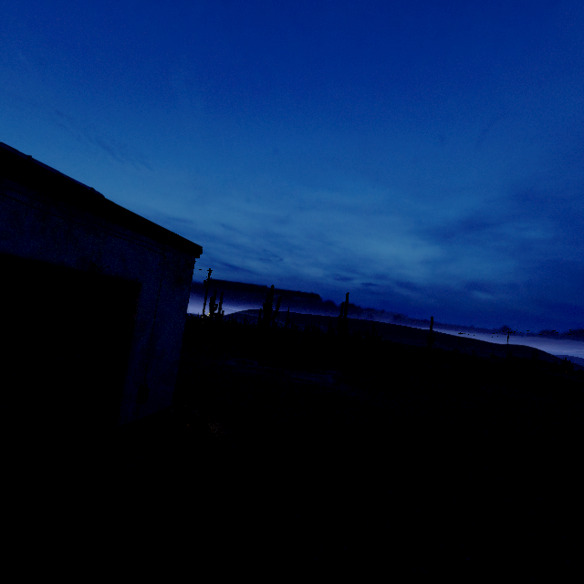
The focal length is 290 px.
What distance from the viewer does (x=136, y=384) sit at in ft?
16.7

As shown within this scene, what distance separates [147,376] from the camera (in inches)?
209

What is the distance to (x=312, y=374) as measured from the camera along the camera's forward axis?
20.6 meters

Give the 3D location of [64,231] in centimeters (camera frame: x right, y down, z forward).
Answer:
(-286, -76, 367)

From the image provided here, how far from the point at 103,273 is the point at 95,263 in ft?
0.64

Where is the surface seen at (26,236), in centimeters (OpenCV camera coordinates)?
(-298, -62, 329)

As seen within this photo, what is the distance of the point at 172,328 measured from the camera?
5879mm

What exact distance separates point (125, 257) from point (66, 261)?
3.03ft

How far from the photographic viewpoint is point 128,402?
194 inches

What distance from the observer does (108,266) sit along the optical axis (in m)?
4.32

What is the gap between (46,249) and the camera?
350 centimetres

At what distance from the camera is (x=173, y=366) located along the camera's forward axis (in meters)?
6.02

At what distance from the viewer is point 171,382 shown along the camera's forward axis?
5984 mm

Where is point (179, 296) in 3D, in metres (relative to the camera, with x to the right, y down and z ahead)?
(-2.31, 0.08, 5.97)

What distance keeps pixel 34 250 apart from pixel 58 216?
501 mm

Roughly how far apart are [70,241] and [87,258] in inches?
12.2

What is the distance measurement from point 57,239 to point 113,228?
0.83m

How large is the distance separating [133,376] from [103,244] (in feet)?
7.47
